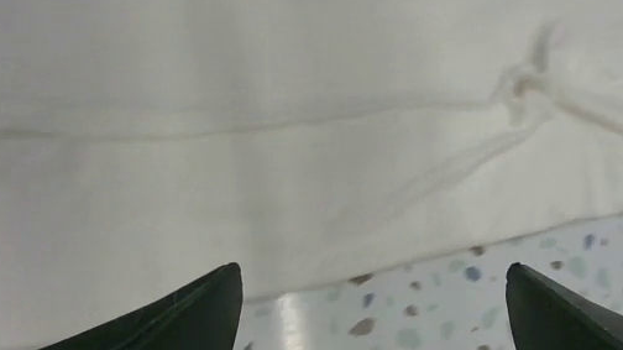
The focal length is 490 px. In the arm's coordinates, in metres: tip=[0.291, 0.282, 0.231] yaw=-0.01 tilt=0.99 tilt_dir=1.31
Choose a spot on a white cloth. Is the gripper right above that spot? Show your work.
White cloth: at (315, 131)
Where the gripper would land: (269, 263)
Offset right in the image ≈ 0.034 m
Offset up in the image ≈ 0.100 m
Image right, in the arm's axes = (cos(yaw), sin(yaw)) = (cos(-0.01), sin(-0.01)) = (1.000, -0.010)
Image up, in the arm's axes = (-sin(yaw), cos(yaw)) = (0.010, 1.000)
Move = offset right · image right + offset up · image up = 0.034 · (1.000, -0.010) + 0.100 · (0.010, 1.000) = (0.035, 0.100) m
Target = tip + move = (0.291, 0.282) + (0.035, 0.100) = (0.326, 0.382) m
Length of the move = √(0.035² + 0.100²) = 0.106 m
Lined up (within 0.02 m)? 0.106 ≥ 0.02, so no
